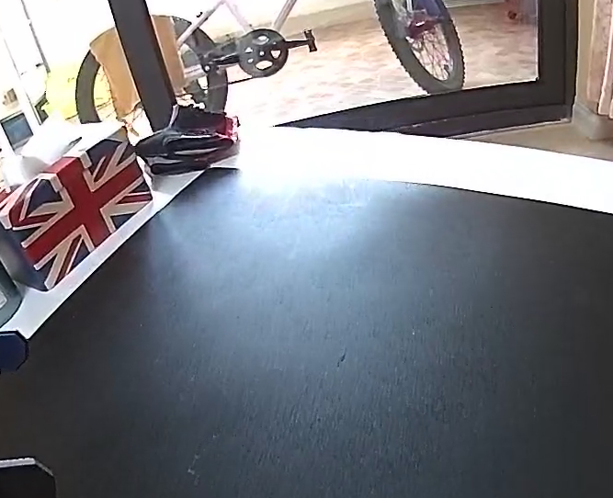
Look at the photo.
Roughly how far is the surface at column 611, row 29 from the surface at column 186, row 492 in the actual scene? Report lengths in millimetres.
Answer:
1291 millimetres.
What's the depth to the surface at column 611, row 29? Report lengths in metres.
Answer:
1.111 metres.
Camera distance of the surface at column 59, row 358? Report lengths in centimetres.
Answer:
43.5 centimetres.
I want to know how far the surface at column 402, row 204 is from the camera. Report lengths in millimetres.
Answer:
490 millimetres.
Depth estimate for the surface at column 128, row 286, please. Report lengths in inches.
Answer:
19.4 inches.
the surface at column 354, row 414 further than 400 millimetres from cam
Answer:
No.
